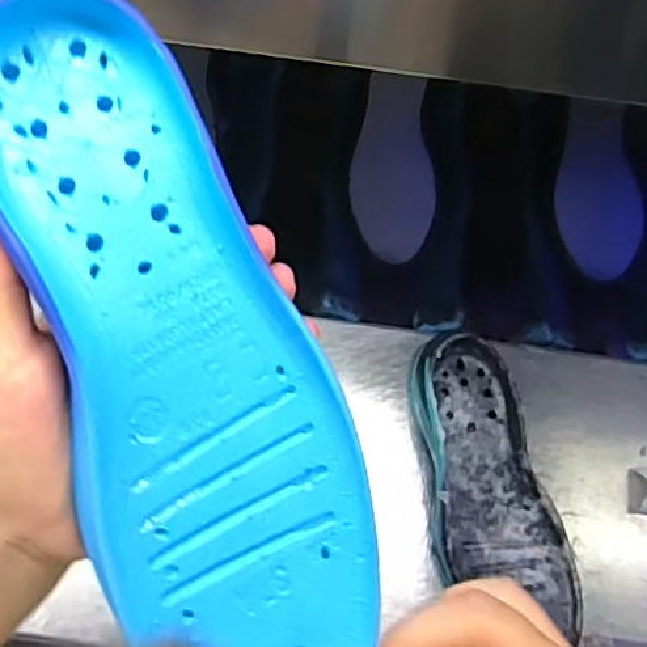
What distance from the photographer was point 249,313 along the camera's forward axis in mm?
261

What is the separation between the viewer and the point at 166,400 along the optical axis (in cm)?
25.6

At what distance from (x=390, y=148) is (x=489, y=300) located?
17.8 centimetres

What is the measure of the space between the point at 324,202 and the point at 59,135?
17.96 inches

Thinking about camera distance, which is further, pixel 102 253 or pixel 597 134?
pixel 597 134

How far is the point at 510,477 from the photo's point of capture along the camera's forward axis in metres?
0.56

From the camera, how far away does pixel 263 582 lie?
26.9 centimetres

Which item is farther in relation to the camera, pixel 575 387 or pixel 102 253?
pixel 575 387

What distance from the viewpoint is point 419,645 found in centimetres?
23.0

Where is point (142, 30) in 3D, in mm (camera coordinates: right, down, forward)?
(-60, -97, 224)

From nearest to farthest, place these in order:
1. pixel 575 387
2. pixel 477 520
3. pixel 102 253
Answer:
pixel 102 253 → pixel 477 520 → pixel 575 387

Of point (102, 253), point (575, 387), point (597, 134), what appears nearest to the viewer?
point (102, 253)

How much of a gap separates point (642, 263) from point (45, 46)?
654mm

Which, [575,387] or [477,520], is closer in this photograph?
[477,520]

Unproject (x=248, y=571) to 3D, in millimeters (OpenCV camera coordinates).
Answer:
(-27, 79, 268)

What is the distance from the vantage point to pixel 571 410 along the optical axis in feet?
1.99

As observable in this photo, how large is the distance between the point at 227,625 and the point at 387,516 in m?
0.34

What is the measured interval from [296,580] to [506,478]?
12.46 inches

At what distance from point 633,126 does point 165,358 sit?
0.67 m

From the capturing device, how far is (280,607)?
0.27 m

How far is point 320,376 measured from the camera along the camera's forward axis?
0.882 feet

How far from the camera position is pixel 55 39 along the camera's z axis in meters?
0.23

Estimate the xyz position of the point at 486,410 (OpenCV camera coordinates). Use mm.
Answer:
(115, 55, 568)
